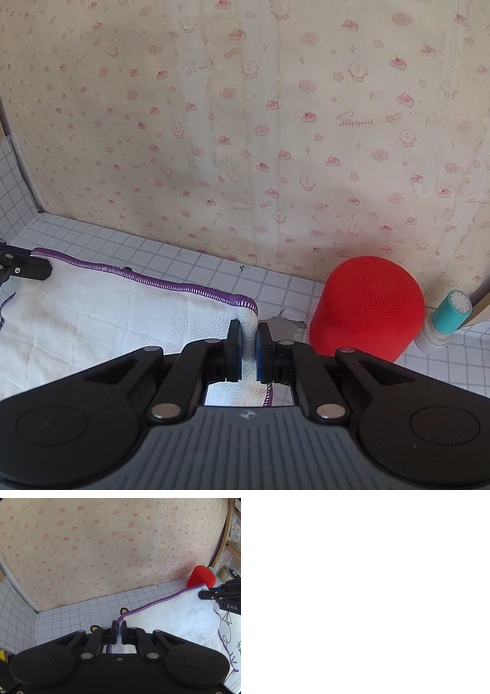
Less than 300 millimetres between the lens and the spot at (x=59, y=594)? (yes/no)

Yes

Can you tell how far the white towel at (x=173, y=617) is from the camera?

~183 millimetres

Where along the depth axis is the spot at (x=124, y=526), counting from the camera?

~159 millimetres

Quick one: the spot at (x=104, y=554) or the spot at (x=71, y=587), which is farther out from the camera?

The spot at (x=71, y=587)

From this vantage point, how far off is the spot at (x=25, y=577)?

~167 millimetres

